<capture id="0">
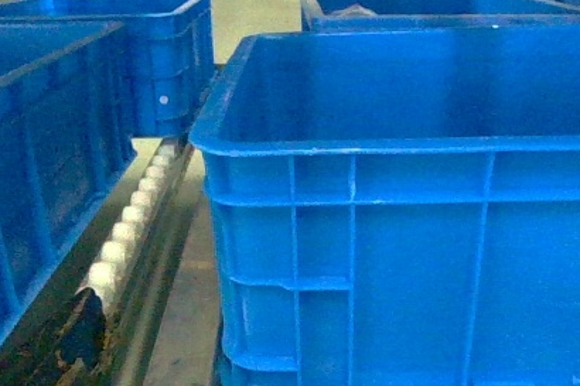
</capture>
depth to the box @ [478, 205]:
10.8 in
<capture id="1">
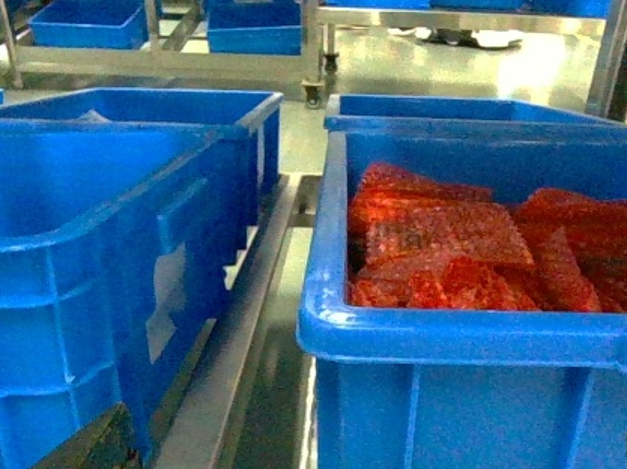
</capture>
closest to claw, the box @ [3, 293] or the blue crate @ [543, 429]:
The blue crate
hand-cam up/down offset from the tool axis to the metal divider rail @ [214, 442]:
8.1 in down
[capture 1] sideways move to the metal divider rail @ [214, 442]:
3.3 in to the left
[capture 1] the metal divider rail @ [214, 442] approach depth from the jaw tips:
8.0 in
